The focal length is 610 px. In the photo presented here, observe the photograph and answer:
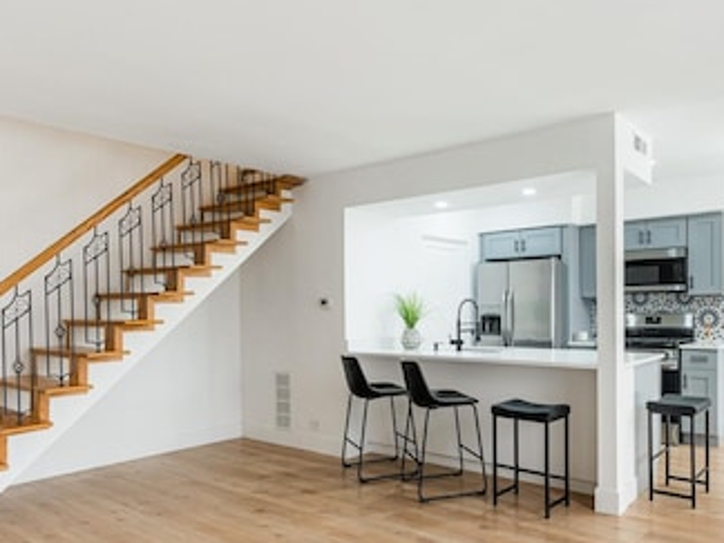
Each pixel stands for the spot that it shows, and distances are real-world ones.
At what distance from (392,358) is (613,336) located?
2095 mm

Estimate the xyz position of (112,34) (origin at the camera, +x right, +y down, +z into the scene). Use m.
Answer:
(-1.08, -1.05, 3.03)

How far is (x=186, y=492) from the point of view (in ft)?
15.4

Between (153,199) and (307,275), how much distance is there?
5.13 feet

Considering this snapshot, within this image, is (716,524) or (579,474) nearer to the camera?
(716,524)

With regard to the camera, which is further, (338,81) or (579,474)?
(579,474)

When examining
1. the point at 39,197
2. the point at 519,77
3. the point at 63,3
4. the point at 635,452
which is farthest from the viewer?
the point at 39,197

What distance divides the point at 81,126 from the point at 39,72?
0.99 metres

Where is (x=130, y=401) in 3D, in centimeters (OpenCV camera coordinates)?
(-204, 120, 585)

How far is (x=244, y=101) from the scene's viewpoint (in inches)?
153

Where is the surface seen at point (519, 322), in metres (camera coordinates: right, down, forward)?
(1.84, 0.60, 6.85)

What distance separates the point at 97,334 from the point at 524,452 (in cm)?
362

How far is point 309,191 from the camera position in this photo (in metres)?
5.98

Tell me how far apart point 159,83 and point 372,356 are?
281cm

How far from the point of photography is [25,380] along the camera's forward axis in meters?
5.24

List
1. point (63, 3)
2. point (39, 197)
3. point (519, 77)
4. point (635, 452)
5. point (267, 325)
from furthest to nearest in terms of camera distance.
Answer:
point (267, 325)
point (39, 197)
point (635, 452)
point (519, 77)
point (63, 3)

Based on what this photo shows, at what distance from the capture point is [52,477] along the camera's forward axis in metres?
5.35

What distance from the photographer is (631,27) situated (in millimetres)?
2672

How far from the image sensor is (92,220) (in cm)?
509

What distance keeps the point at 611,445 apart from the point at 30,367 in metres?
4.57

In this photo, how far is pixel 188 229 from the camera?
6.17m

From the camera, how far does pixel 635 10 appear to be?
2507 mm

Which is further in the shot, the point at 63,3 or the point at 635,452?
the point at 635,452
